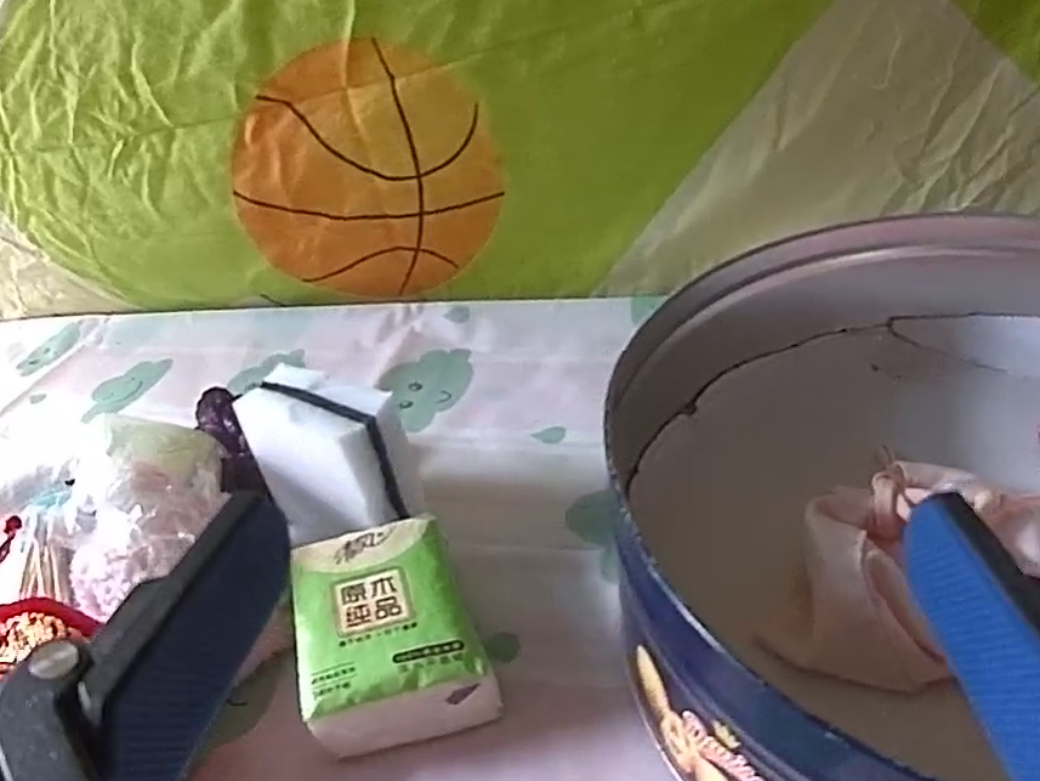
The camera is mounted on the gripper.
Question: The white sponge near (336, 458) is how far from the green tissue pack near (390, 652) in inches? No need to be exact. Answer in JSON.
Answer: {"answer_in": 3}

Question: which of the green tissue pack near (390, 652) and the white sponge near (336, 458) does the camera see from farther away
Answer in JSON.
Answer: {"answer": "white sponge"}

